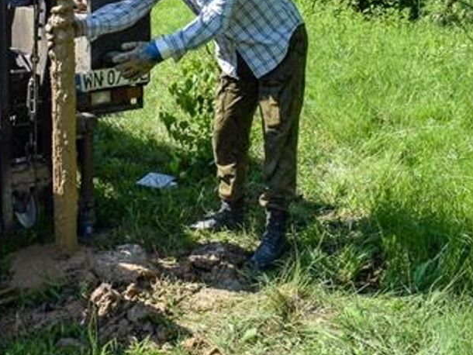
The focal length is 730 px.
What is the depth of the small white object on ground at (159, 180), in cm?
482.0
